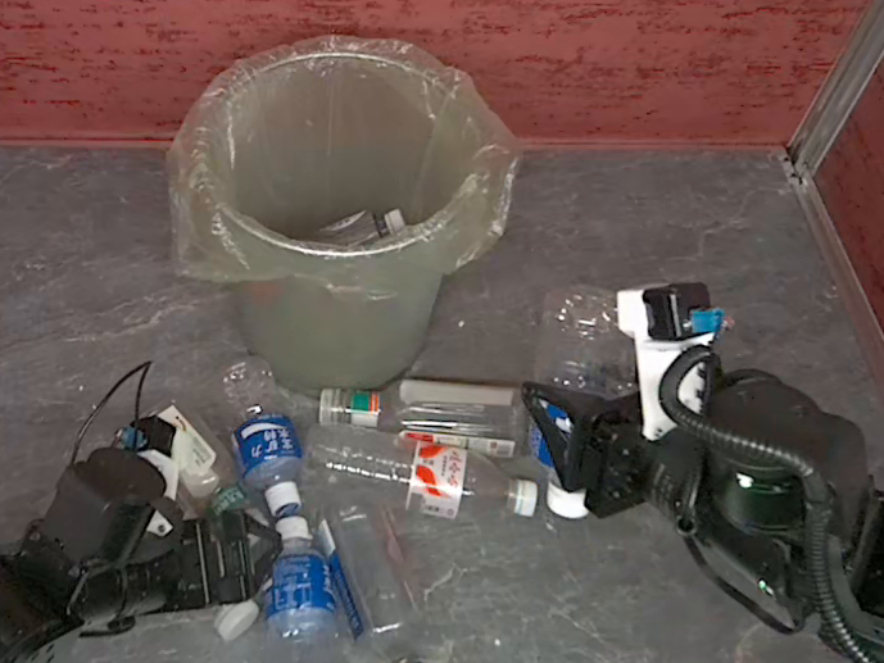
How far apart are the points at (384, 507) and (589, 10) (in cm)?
61.7
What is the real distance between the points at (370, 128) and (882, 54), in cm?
65.1
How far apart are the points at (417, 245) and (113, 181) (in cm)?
56.4
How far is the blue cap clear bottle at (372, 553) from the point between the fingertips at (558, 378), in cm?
30.6
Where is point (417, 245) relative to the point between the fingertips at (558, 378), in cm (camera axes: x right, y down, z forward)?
-8.9, -9.4, 11.6
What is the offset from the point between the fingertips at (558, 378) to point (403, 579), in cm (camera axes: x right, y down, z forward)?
-9.5, 21.5, 19.4
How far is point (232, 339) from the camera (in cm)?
103.7
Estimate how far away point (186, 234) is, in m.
0.844
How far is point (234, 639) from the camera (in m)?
0.834
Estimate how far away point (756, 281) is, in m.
1.106
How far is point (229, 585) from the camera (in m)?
0.698
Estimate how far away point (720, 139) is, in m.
1.260
